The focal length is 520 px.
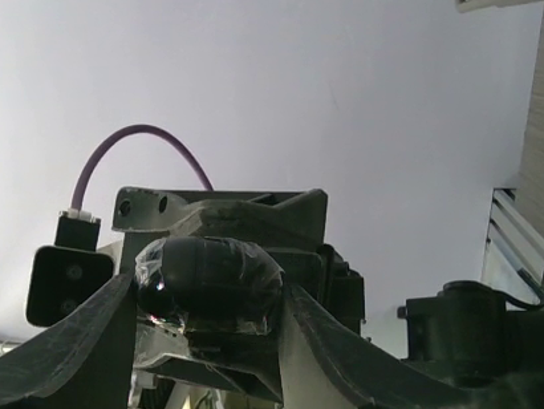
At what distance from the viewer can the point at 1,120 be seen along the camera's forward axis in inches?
30.03

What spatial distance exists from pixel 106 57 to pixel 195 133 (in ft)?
0.53

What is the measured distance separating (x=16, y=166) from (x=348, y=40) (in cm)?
52.9

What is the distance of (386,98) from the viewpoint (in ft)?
2.32

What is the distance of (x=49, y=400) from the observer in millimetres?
65

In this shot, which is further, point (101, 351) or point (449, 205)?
point (449, 205)

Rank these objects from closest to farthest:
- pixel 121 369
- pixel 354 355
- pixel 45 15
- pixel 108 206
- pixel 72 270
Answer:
1. pixel 354 355
2. pixel 121 369
3. pixel 72 270
4. pixel 45 15
5. pixel 108 206

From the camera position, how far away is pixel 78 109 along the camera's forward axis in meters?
0.75

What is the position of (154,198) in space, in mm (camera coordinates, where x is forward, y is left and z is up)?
(230, 53, 3)

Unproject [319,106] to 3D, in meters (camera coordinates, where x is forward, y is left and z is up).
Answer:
(0.719, -0.061, 0.130)

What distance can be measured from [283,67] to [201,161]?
0.18 metres

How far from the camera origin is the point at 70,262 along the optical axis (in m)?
0.26

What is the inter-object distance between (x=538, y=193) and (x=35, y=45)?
674 mm

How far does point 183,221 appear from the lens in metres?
0.20

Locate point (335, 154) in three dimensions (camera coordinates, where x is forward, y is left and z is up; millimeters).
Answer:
(739, -85, 68)

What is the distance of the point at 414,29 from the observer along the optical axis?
67.7cm

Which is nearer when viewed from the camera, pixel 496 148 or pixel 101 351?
pixel 101 351

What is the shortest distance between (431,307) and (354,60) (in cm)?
36.4

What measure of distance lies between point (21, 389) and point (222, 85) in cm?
67.9

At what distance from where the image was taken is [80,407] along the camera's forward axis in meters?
0.08

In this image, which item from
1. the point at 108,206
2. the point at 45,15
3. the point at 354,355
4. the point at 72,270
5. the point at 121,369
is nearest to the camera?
the point at 354,355

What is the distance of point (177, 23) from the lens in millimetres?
697

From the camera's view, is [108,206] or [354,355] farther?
[108,206]
